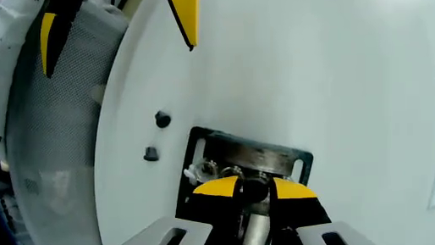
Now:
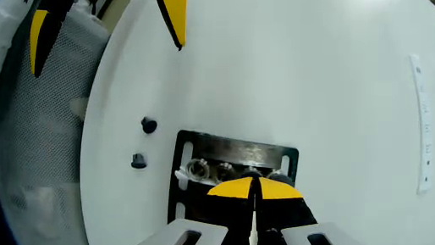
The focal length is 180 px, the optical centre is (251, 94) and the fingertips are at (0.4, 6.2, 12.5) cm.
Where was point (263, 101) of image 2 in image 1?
[281, 100]
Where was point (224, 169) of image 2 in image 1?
[232, 173]
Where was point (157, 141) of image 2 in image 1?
[170, 136]
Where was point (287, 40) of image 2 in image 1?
[310, 36]
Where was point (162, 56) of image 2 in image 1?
[178, 51]
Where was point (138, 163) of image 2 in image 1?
[150, 157]
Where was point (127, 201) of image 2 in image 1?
[138, 191]
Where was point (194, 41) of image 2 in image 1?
[209, 36]
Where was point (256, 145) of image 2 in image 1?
[269, 149]
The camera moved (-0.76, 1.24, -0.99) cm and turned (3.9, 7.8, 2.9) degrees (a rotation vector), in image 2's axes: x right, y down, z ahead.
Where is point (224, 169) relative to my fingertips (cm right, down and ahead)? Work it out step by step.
Same point in image 1: (232, 173)
Lens distortion: small
With the camera's turn undone = (232, 173) rotated by (-3.9, -7.8, -2.9) degrees = (210, 192)
Shift in y = 192 - 169 = 23 px
Pixels from centre = 192 - 94 = 98 px
Depth = (focal length * move down - pixels from centre * move ahead) / shift = (180 * 1.24 - 98 * (-0.99)) / 23 = (223.2 - (-97.02)) / 23 = 320.22 / 23 = 13.9 cm
Right of the camera ≈ -2.2 cm
Down from the camera ≈ 6.2 cm
From the fingertips = (right, down, depth) - fingertips = (-2.2, 6.2, 13.9) - (0.4, 6.2, 12.5) = (-2.6, 0.0, 1.4) cm
Between the fingers? maybe
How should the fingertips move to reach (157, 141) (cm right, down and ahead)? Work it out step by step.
Same point in image 1: (170, 136)
Lens distortion: too large to triangulate
Depth ≈ 18.3 cm
Right of the camera ≈ -10.8 cm
Down from the camera ≈ 5.5 cm
From the fingertips = (right, down, depth) - fingertips = (-10.8, 5.5, 18.3) - (0.4, 6.2, 12.5) = (-11.2, -0.7, 5.8) cm
Between the fingers? no
